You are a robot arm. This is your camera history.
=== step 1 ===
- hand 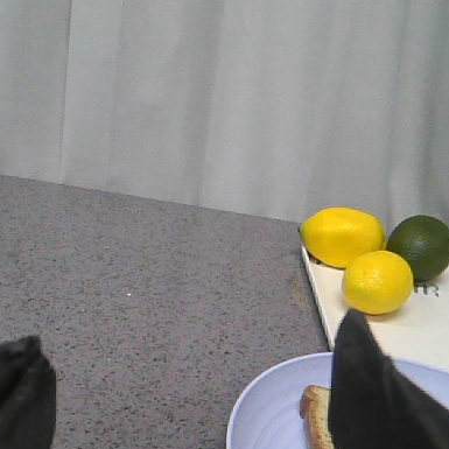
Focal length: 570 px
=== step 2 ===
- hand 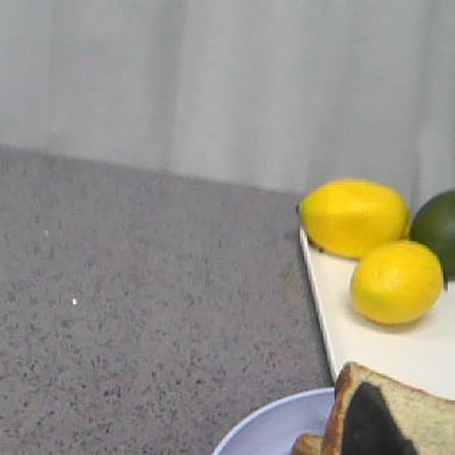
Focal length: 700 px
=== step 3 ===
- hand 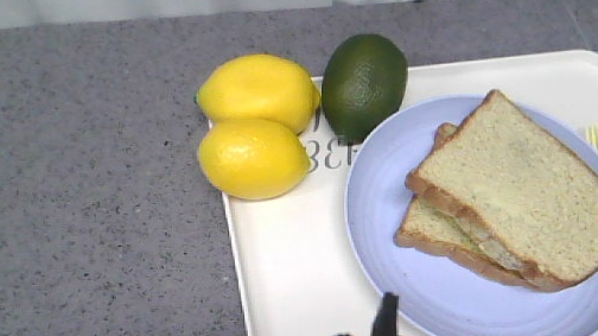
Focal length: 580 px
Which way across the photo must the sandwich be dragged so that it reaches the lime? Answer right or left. left
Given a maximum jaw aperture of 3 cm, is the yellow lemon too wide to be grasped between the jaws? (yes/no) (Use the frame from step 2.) Yes.
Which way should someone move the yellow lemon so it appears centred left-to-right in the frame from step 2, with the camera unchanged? left
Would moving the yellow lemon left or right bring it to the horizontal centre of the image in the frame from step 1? left
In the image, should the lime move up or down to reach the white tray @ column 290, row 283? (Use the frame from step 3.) down
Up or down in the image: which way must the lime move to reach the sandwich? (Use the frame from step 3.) down
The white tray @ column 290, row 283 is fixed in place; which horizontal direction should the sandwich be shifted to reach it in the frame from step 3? left
